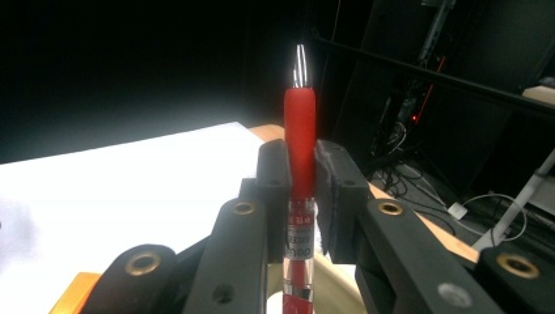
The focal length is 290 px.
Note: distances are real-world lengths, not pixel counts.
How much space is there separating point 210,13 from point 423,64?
125.4 centimetres

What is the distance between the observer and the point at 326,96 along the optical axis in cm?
136.9

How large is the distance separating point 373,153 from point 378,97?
0.40m

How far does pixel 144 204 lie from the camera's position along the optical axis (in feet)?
1.09

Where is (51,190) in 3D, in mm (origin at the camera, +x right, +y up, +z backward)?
(-266, -40, -333)

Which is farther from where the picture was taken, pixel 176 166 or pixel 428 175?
pixel 428 175

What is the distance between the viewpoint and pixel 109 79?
91.8cm

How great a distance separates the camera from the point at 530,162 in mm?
1204

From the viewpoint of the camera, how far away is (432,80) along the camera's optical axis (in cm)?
91.6

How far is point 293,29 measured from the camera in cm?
131.5

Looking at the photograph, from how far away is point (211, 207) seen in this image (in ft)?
1.12

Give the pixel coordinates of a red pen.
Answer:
[299,131]

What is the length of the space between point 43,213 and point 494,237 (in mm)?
1663

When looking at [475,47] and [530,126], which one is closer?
[530,126]

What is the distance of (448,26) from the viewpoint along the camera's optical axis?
155.4 cm

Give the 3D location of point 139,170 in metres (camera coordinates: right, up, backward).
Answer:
(-0.187, -0.019, -0.386)

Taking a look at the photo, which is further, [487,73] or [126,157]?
[487,73]

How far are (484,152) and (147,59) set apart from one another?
4.928 ft
